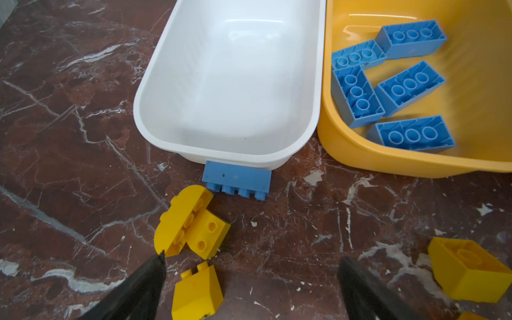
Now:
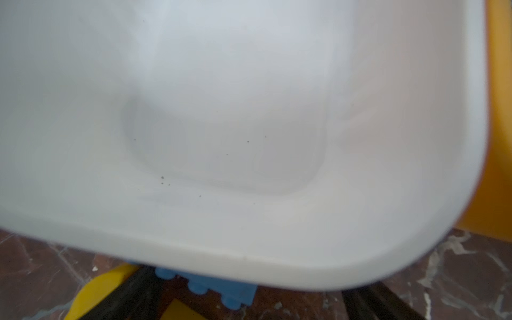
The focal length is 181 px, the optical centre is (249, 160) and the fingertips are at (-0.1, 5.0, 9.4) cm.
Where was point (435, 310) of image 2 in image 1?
[352, 217]
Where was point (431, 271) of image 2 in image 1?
[350, 196]
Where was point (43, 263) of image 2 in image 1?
[140, 192]
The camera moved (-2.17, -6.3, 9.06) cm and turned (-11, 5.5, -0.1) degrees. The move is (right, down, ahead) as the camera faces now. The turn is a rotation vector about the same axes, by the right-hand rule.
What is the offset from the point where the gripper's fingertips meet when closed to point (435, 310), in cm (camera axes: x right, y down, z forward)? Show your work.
Match in image 1: (352, 217)
Lens distortion: small
With the camera's turn undone = (352, 217) rotated by (11, -5.5, 0.1) degrees = (327, 179)
Disparity in y = 179 - 310 = -131 px
Pixels from centre = 179 - 160 = 19 px
Depth = (focal length * move down - pixels from centre * move ahead) / disparity = (181 * (-6.3) - 19 * 9.06) / (-131) = (-1140.3 - 172.14) / (-131) = -1312.44 / (-131) = 10.0 cm
Right of the camera ≈ 10.3 cm
Down from the camera ≈ 7.8 cm
From the fingertips = (right, down, depth) - fingertips = (10.3, 7.8, 10.0) - (-0.1, 5.0, 9.4) = (10.4, 2.8, 0.6) cm
Between the fingers? no
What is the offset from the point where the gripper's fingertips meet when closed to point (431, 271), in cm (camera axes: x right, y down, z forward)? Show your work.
Match in image 1: (350, 196)
Lens distortion: small
With the camera's turn undone = (350, 196) rotated by (11, -5.5, 0.1) degrees = (327, 160)
Disparity in y = 160 - 271 = -111 px
Pixels from centre = 160 - 160 = 0 px
Depth = (focal length * move down - pixels from centre * move ahead) / disparity = (181 * (-6.3) - 0 * 9.06) / (-111) = (-1140.3 - 0) / (-111) = -1140.3 / (-111) = 10.3 cm
Right of the camera ≈ 10.4 cm
Down from the camera ≈ 5.9 cm
From the fingertips = (right, down, depth) - fingertips = (10.4, 5.9, 10.3) - (-0.1, 5.0, 9.4) = (10.5, 0.9, 0.9) cm
Between the fingers? no
